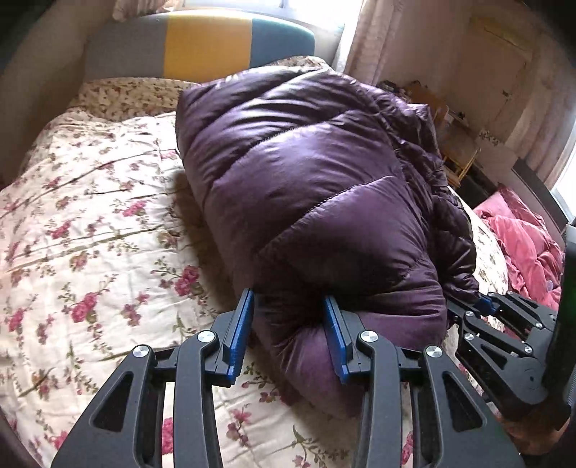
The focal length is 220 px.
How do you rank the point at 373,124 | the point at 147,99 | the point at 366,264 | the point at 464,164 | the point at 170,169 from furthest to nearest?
the point at 464,164 → the point at 147,99 → the point at 170,169 → the point at 373,124 → the point at 366,264

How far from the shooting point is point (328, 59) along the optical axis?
1085 millimetres

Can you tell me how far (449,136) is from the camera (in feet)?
4.638

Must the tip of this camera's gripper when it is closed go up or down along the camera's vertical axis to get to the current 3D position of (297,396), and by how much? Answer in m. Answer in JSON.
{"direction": "down", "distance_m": 0.074}

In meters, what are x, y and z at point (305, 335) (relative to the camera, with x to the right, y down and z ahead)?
(0.010, 0.049, 0.109)

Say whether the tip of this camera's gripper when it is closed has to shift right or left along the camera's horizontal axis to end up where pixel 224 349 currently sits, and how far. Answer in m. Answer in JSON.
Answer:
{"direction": "left", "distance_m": 0.023}

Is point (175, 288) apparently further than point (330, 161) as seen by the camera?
Yes

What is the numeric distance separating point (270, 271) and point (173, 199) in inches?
6.77

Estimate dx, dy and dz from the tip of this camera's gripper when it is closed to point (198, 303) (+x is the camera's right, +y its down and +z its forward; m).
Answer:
(-0.069, 0.014, 0.029)

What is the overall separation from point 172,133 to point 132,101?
58.4 cm

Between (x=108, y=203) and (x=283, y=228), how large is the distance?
22.6 cm

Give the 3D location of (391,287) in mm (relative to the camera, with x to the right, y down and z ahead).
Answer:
(57, 25, 111)

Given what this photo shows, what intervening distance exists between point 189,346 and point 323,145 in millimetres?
126

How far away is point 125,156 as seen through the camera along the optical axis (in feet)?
0.840

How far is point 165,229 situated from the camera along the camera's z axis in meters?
0.195

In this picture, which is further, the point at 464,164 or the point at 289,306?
the point at 464,164

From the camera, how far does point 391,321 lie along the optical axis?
0.341 ft

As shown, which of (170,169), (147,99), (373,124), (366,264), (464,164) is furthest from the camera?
(464,164)

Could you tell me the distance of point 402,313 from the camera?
0.348ft

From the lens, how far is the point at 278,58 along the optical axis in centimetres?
80.3

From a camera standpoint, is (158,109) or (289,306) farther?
(158,109)

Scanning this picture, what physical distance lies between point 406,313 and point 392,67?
216.7 centimetres

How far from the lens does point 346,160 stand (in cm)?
12.3

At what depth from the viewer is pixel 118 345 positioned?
0.114 m

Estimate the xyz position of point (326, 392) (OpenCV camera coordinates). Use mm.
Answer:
(19, 73, 88)

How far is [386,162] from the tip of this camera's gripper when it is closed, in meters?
0.111

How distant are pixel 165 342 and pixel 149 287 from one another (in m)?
0.048
